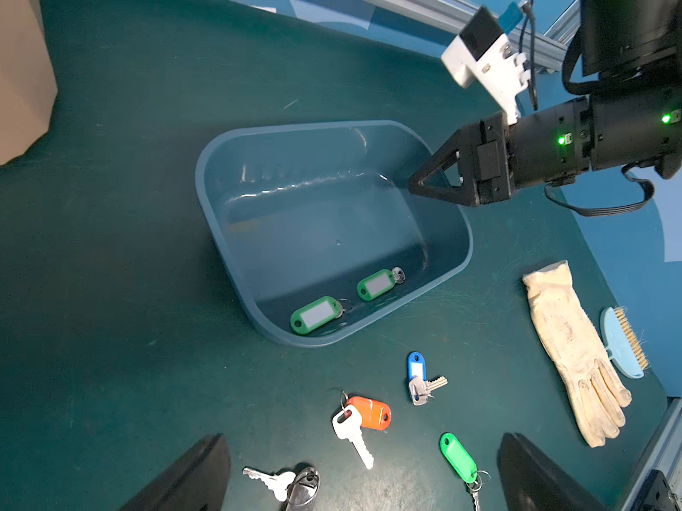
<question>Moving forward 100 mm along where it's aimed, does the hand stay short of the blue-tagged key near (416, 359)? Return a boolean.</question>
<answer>True</answer>
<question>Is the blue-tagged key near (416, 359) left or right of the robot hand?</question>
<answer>Right</answer>
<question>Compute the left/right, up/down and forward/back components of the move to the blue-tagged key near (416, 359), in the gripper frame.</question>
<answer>Right 5.3 cm / down 12.8 cm / forward 16.4 cm</answer>
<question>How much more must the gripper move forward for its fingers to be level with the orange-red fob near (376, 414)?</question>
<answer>Around 11.0 cm</answer>
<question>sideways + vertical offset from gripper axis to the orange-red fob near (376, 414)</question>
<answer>Right 1.0 cm / down 13.7 cm</answer>
